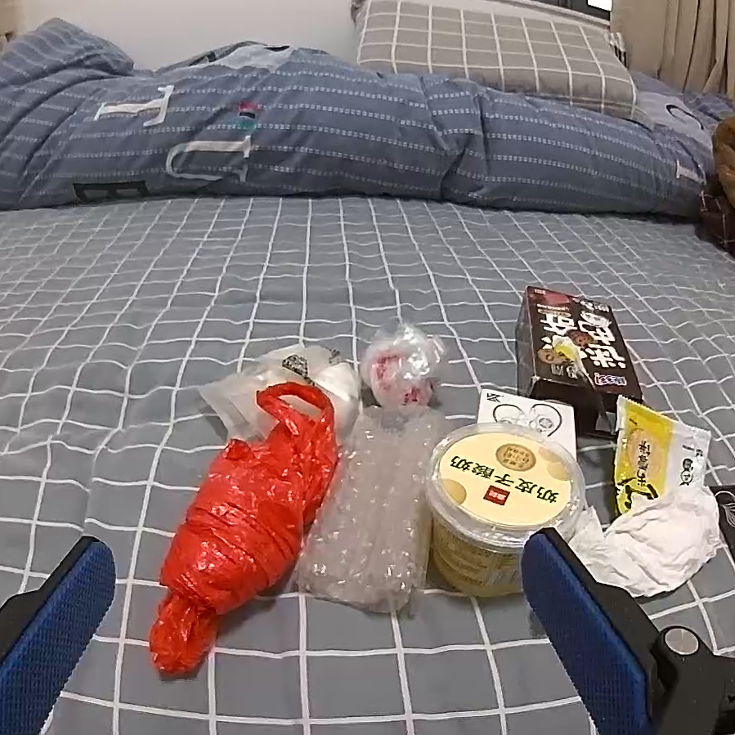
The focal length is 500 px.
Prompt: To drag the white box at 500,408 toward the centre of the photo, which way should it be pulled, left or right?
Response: left

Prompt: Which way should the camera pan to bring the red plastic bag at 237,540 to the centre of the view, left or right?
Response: left

